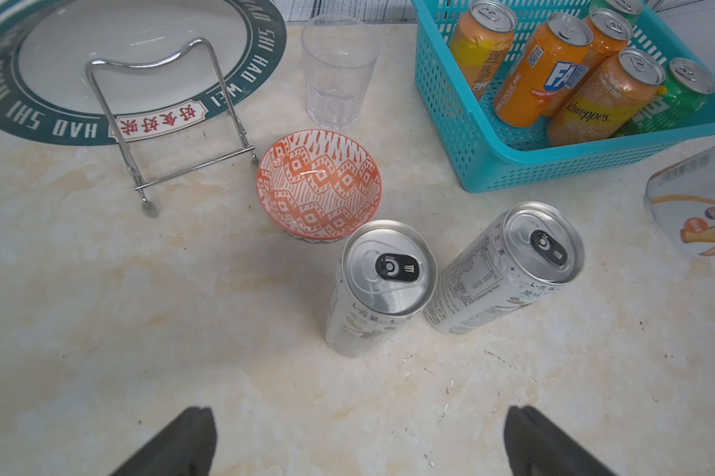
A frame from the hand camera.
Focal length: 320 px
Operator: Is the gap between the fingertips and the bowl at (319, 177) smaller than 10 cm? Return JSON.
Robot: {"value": false}
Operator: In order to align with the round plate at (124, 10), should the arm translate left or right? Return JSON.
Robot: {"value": "left"}
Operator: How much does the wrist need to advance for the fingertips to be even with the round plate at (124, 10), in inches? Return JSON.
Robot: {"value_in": 6.2}
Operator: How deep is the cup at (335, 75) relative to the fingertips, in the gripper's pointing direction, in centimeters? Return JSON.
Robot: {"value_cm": 28.8}
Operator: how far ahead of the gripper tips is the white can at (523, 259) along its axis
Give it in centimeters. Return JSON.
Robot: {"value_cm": 9.9}
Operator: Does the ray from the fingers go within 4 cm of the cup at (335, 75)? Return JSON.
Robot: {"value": false}
